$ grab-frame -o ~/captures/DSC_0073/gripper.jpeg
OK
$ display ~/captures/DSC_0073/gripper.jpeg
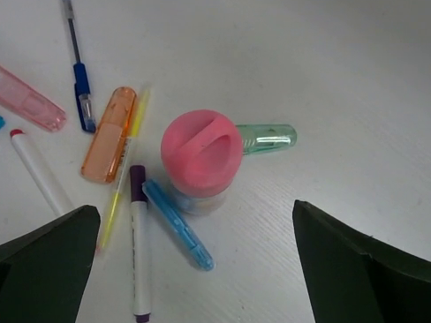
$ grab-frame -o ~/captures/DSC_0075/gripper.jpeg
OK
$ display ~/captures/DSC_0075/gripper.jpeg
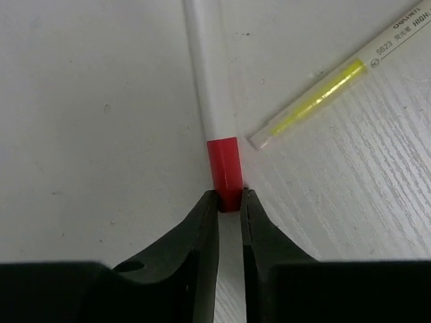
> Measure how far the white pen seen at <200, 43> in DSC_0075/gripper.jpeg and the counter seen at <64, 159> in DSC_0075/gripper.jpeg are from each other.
3.1 inches
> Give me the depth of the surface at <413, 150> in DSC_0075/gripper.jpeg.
5.5 inches
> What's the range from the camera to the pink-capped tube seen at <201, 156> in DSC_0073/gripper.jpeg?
6.5 inches
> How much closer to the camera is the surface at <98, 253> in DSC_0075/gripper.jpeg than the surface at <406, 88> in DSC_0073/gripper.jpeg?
6.4 inches
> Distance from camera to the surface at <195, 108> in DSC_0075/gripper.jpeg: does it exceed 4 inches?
yes
